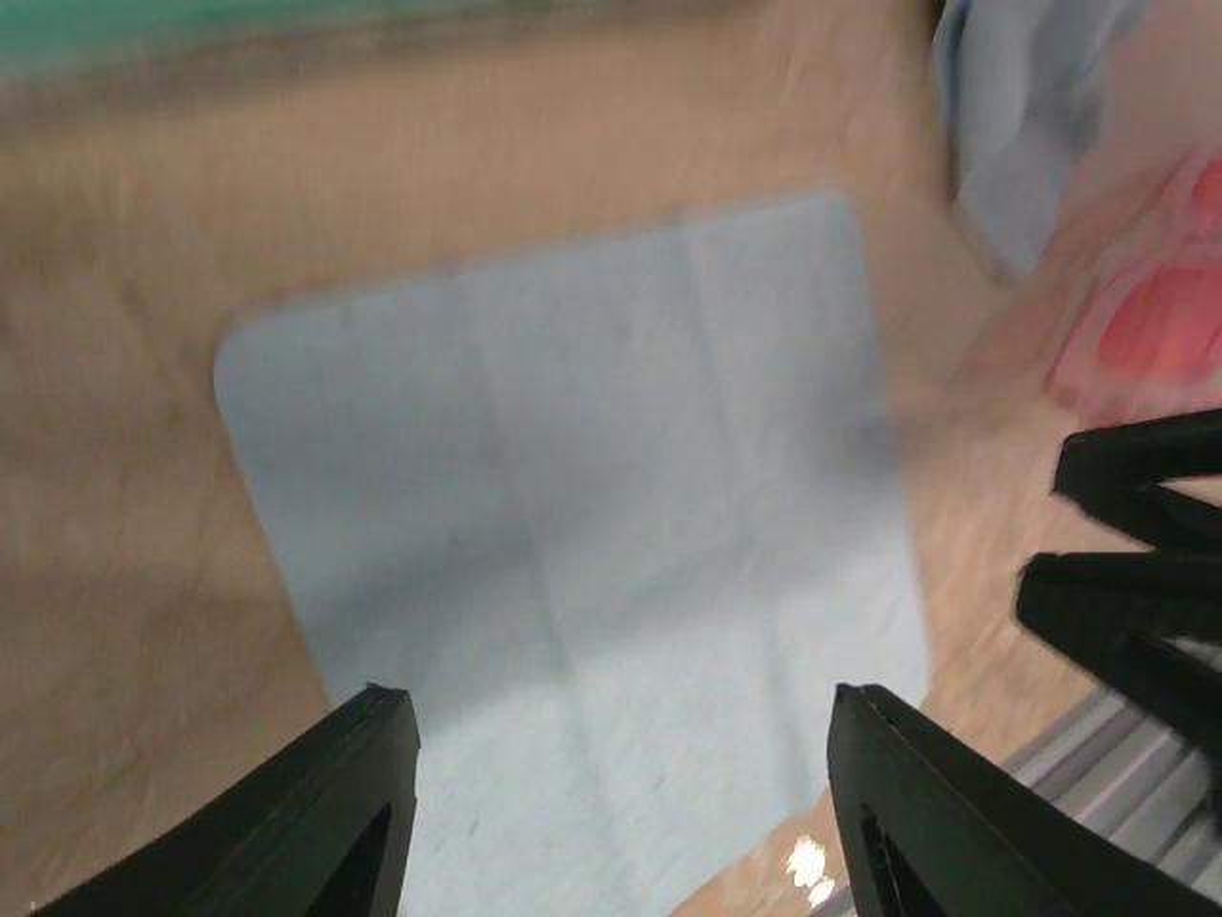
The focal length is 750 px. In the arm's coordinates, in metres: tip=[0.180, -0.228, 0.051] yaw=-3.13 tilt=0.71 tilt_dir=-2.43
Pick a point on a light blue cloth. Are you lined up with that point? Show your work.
Light blue cloth: at (1020, 75)
Going straight down, the gripper lands at: (490, 652)
Offset right in the picture ≈ 0.143 m
Offset up in the picture ≈ 0.131 m
Picture right, in the arm's axes = (cos(yaw), sin(yaw)) = (cos(-3.13), sin(-3.13)) = (-1.000, -0.012)
Picture up, in the arm's axes = (-sin(yaw), cos(yaw)) = (0.012, -1.000)
Move = offset right · picture right + offset up · picture up = 0.143 · (-1.000, -0.012) + 0.131 · (0.012, -1.000) = (-0.141, -0.133) m
New position = tip + move = (0.180, -0.228) + (-0.141, -0.133) = (0.039, -0.361) m
Length of the move = √((-0.141)² + (-0.133)²) = 0.194 m
Lined up (within 0.02 m)? 0.194 ≥ 0.02, so no
